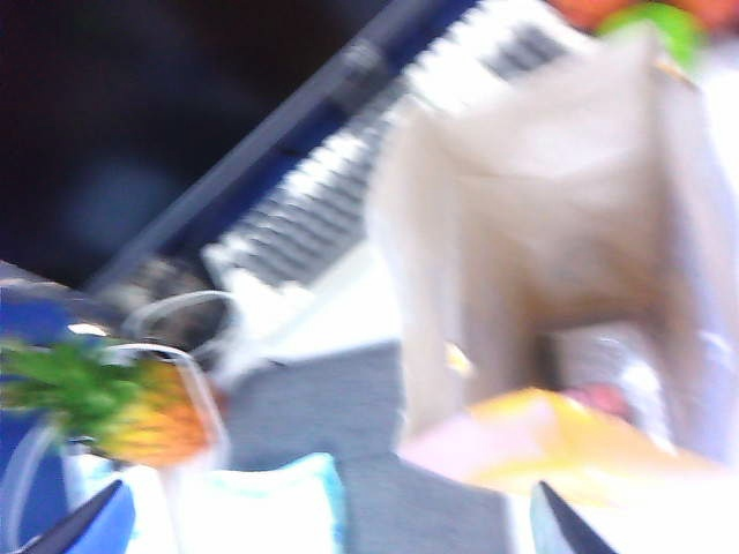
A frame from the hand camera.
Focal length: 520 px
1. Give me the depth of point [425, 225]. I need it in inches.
9.2
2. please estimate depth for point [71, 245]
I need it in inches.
16.6
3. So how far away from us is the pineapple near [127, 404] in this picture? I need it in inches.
18.2
